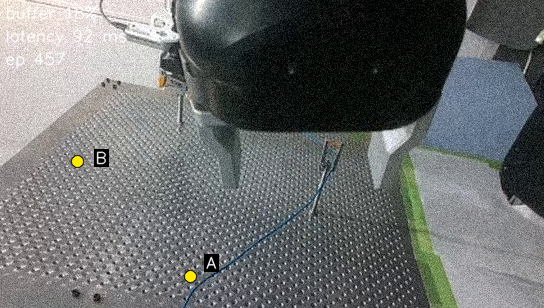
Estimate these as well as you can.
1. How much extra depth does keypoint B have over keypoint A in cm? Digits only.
17.7
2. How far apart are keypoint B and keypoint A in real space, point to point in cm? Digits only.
36.4
